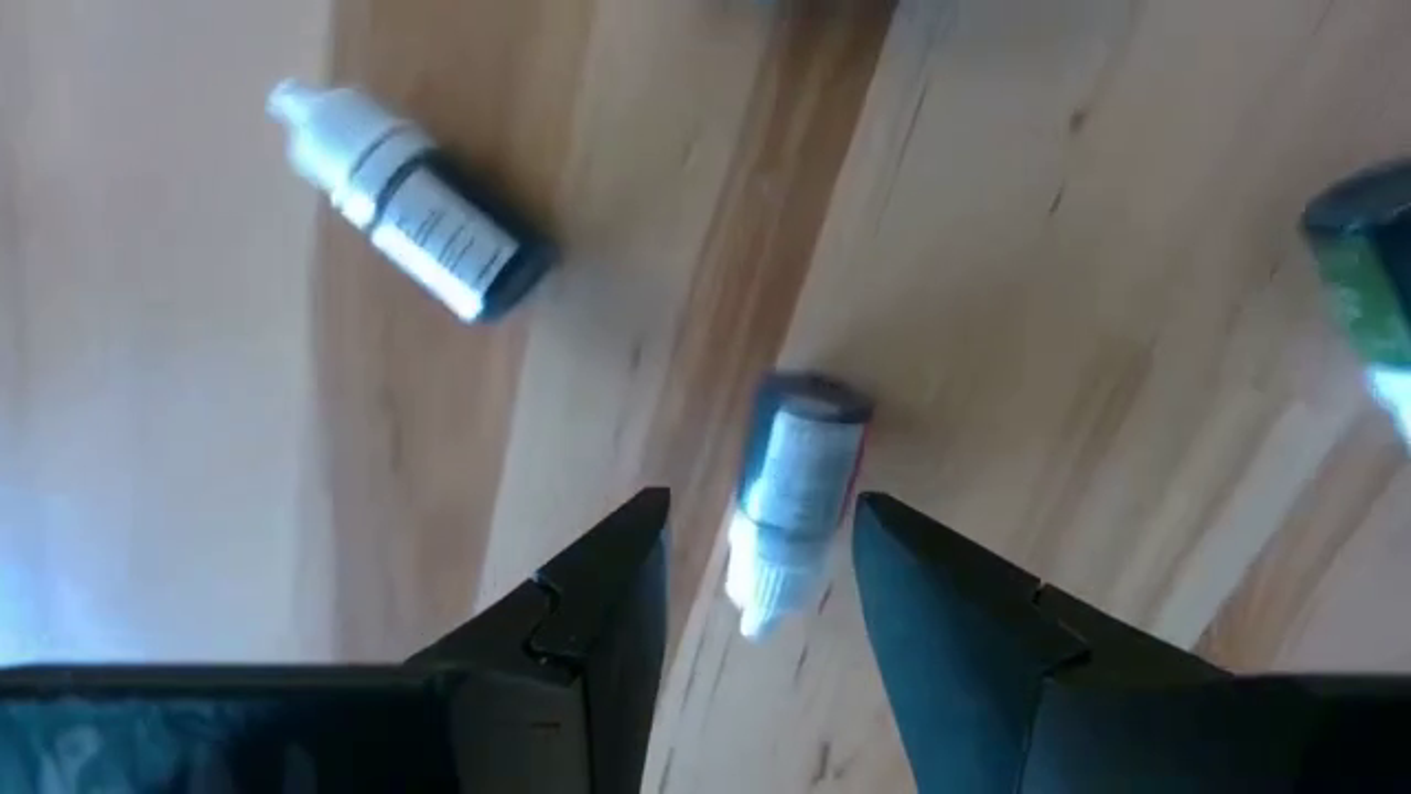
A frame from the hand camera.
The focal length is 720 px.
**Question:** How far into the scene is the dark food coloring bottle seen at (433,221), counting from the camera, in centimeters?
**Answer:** Maybe 10.9 centimeters.

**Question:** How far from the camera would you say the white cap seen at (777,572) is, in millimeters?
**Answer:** It's about 121 millimeters away.

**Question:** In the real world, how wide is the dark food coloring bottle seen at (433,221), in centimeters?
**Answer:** I'd estimate 1.8 centimeters.

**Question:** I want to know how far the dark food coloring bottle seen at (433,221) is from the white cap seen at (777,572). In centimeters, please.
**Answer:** The distance is about 7.9 centimeters.

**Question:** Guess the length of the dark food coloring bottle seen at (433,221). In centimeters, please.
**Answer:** Maybe 4.9 centimeters.

